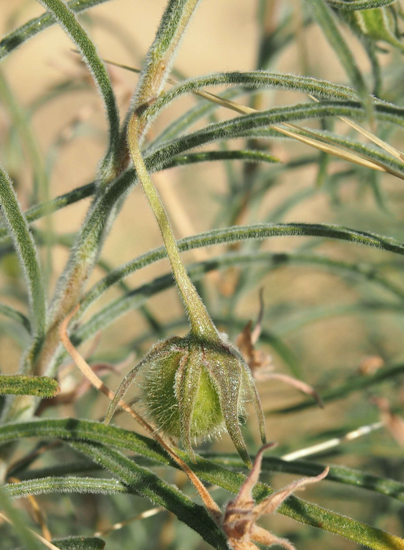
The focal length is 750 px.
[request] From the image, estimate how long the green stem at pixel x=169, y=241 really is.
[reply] About 2.0 cm
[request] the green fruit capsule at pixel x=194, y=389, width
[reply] About 1.0 cm
